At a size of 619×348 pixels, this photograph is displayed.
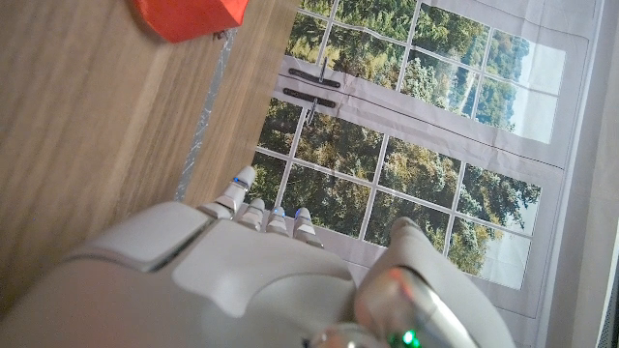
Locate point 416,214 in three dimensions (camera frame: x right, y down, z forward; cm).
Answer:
(23.8, 7.0, 49.7)

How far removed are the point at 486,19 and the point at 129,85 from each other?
2.524ft

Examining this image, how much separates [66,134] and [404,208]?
1.696 ft

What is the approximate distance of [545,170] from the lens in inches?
20.78

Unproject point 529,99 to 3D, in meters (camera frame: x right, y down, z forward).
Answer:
(0.542, -0.191, 0.540)

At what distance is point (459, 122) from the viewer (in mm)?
524

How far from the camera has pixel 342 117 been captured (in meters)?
0.500

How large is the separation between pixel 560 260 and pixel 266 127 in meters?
0.759

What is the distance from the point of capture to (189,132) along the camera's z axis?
20.1cm

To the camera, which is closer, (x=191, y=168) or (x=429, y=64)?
(x=191, y=168)

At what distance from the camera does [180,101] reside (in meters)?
0.176

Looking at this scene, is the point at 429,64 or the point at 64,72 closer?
the point at 64,72

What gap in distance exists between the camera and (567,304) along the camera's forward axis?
51.1 centimetres

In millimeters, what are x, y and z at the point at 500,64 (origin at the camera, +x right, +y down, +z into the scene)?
(473, -274, 544)

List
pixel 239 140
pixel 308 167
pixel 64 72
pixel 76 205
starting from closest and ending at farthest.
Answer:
pixel 64 72
pixel 76 205
pixel 239 140
pixel 308 167

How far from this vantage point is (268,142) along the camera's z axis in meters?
0.488

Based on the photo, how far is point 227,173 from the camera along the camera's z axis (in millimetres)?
339

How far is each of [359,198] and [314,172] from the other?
0.115m

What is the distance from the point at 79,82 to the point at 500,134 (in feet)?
2.345

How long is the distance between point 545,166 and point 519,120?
12.2cm

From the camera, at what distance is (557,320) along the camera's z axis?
1.669 feet

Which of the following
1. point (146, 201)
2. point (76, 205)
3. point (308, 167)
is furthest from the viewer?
point (308, 167)

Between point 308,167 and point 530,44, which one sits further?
point 530,44
